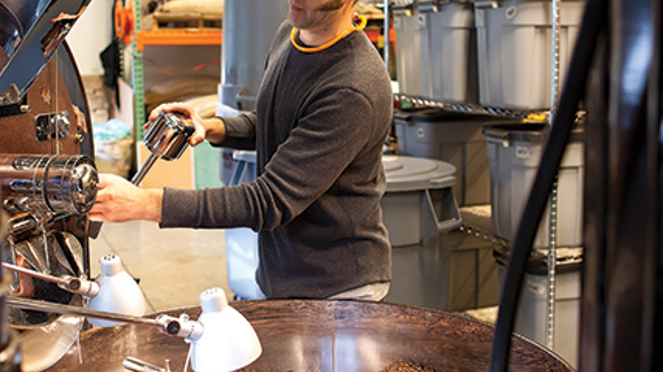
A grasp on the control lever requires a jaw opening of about 0.10 m.
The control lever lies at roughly 2.67 m from the camera.
